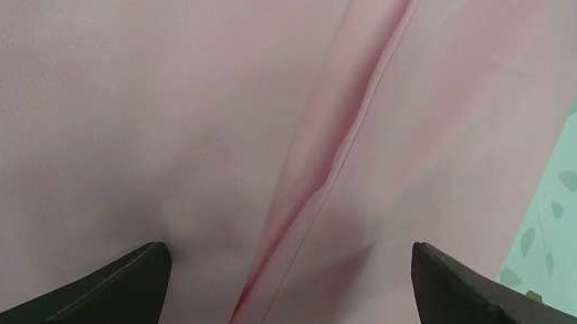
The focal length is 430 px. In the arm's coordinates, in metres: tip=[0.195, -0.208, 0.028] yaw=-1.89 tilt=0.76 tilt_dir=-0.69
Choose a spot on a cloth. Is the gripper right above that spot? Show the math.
Cloth: pixel (289, 98)
Going straight down, the gripper lands at: (277, 240)
Error right in the image ≈ 0.005 m
Error up in the image ≈ 0.052 m
Image right, in the arm's axes = (cos(yaw), sin(yaw)) = (cos(-1.89), sin(-1.89)) = (-0.314, -0.949)
Image up, in the arm's axes = (-sin(yaw), cos(yaw)) = (0.949, -0.314)
Move = error right * image right + error up * image up = 0.005 * (-0.314, -0.949) + 0.052 * (0.949, -0.314) = (0.048, -0.021) m
New position = tip + move = (0.195, -0.208) + (0.048, -0.021) = (0.243, -0.229) m
Length of the move = sqrt(0.048^2 + (-0.021)^2) = 0.052 m
Lined up (within 0.02 m)? 0.052 >= 0.02, so no
